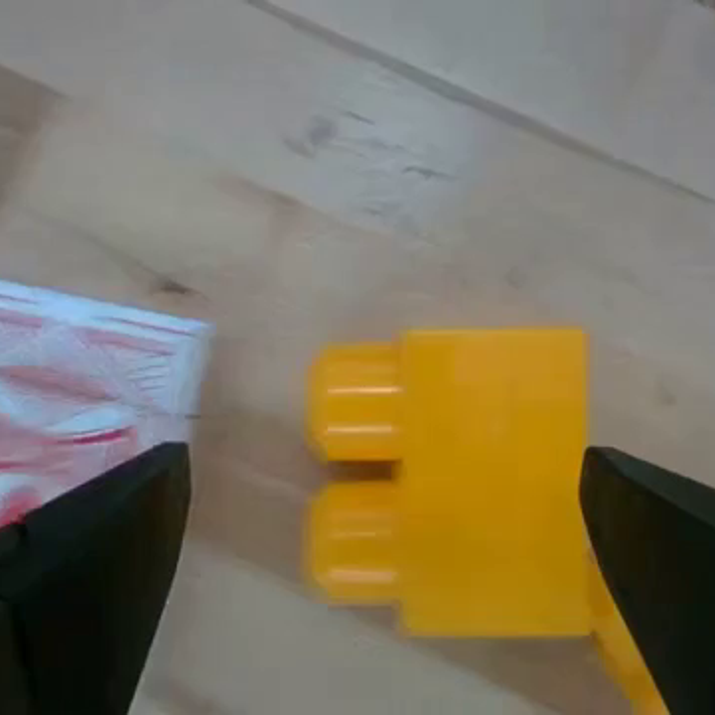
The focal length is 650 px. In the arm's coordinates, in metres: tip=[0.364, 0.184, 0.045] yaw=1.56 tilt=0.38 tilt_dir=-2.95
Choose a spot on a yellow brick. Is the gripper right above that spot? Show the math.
Yellow brick: pixel (457, 487)
Where the gripper would land: (386, 446)
Offset right in the image ≈ 0.015 m
Offset up in the image ≈ -0.008 m
Image right, in the arm's axes = (cos(yaw), sin(yaw)) = (cos(1.56), sin(1.56)) = (0.011, 1.000)
Image up, in the arm's axes = (-sin(yaw), cos(yaw)) = (-1.000, 0.011)
Move = offset right × image right + offset up × image up = 0.015 × (0.011, 1.000) + (-0.008) × (-1.000, 0.011) = (0.008, 0.015) m
New position = tip + move = (0.364, 0.184) + (0.008, 0.015) = (0.372, 0.199) m
Distance to move = √(0.008² + 0.015²) = 0.017 m
Lined up (within 0.02 m)? 0.017 < 0.02, so yes
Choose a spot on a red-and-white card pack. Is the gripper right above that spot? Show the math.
Red-and-white card pack: pixel (50, 416)
Where the gripper would land: (386, 446)
Offset right in the image ≈ -0.077 m
Offset up in the image ≈ 0.005 m
Image right, in the arm's axes = (cos(yaw), sin(yaw)) = (cos(1.56), sin(1.56)) = (0.011, 1.000)
Image up, in the arm's axes = (-sin(yaw), cos(yaw)) = (-1.000, 0.011)
Move = offset right × image right + offset up × image up = -0.077 × (0.011, 1.000) + 0.005 × (-1.000, 0.011) = (-0.006, -0.077) m
New position = tip + move = (0.364, 0.184) + (-0.006, -0.077) = (0.358, 0.107) m
Distance to move = √((-0.006)² + (-0.077)²) = 0.077 m
Lined up (within 0.02 m)? 0.077 ≥ 0.02, so no
